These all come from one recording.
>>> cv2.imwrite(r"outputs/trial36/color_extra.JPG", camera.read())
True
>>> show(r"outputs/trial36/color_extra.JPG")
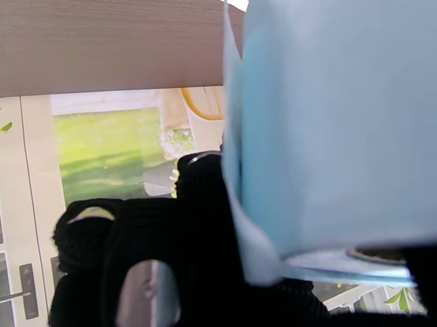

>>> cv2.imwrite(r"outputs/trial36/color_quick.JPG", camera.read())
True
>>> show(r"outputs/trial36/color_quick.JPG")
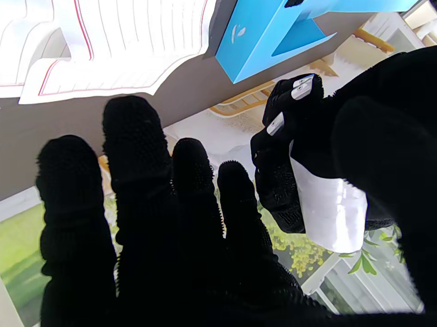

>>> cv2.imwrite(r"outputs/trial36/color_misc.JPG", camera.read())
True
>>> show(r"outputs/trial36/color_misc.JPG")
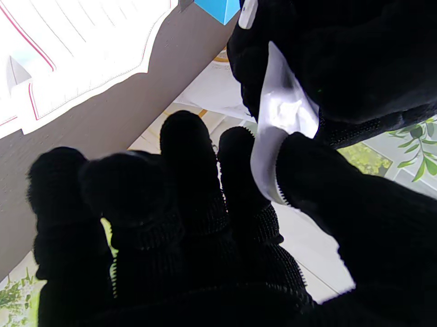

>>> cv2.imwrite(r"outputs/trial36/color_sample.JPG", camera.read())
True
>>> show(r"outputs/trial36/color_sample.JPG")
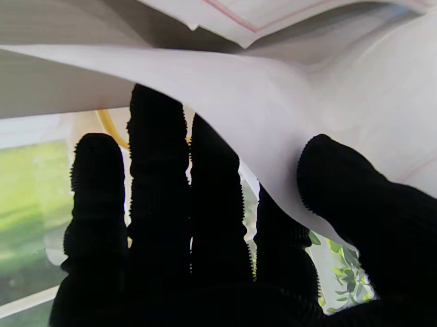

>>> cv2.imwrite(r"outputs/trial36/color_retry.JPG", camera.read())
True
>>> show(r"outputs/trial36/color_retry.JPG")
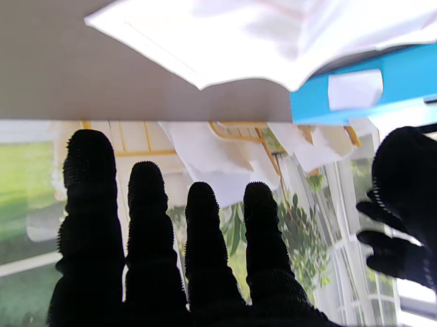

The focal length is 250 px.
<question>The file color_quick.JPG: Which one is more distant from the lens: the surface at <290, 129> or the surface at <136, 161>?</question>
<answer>The surface at <290, 129>.</answer>
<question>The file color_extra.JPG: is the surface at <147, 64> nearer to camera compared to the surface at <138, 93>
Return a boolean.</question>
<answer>true</answer>
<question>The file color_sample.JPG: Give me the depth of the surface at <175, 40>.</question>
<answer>166 millimeters, roughly.</answer>
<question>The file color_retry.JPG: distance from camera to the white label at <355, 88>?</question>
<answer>That's 313 millimeters.</answer>
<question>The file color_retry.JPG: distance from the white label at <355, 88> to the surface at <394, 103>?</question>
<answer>Around 44 millimeters.</answer>
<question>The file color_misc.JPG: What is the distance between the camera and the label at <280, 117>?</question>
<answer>Looks like 90 millimeters.</answer>
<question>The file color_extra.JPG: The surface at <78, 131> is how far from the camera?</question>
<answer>It's roughly 374 millimeters from the lens.</answer>
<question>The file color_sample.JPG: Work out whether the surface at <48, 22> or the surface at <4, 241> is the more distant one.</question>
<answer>Probably the surface at <4, 241>.</answer>
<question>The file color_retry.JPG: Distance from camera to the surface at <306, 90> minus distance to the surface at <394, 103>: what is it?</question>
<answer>Something like 61 millimeters.</answer>
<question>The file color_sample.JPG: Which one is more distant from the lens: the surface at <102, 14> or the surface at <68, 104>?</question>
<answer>The surface at <68, 104> sits farther back.</answer>
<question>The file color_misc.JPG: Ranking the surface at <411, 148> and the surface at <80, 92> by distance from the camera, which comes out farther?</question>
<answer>The surface at <411, 148>.</answer>
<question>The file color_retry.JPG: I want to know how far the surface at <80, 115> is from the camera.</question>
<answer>It's roughly 380 millimeters from the lens.</answer>
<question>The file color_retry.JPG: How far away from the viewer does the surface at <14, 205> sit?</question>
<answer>It's roughly 336 millimeters from the lens.</answer>
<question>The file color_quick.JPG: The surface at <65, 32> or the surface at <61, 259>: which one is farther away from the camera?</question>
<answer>the surface at <65, 32></answer>
